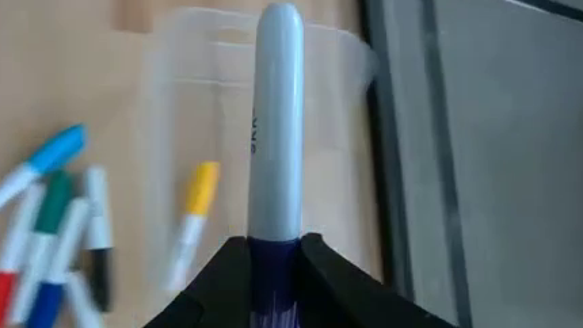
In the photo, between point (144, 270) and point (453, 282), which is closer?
point (144, 270)

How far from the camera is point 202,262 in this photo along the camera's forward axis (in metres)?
0.28

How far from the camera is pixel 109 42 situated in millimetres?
278

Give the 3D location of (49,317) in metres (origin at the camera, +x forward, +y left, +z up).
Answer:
(0.226, 0.133, -0.085)

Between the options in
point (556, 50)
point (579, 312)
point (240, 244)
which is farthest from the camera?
point (556, 50)

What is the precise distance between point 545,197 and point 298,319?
2.16 metres

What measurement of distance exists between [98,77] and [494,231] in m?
1.79

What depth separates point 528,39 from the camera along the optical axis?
2.12 meters

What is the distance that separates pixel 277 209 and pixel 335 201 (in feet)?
0.85

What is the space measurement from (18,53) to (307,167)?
20.9cm

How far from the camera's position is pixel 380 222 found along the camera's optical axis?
14.64 inches

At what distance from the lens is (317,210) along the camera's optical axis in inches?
13.48

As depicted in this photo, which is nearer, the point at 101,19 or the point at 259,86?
the point at 259,86

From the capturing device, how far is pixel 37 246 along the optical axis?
22.7cm

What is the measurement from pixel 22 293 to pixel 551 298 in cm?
209.9

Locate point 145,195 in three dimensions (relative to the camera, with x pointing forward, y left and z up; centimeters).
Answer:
(27.3, 9.3, -2.0)

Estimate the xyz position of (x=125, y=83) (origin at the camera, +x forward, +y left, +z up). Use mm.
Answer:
(279, 108, 52)

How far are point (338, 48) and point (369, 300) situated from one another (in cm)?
32.8

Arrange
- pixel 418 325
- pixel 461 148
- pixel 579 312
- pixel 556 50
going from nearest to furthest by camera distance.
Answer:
pixel 418 325 < pixel 461 148 < pixel 579 312 < pixel 556 50

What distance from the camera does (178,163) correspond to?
28.8 centimetres

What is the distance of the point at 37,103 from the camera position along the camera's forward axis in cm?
24.8

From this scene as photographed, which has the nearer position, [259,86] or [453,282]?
[259,86]

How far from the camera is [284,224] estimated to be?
98mm
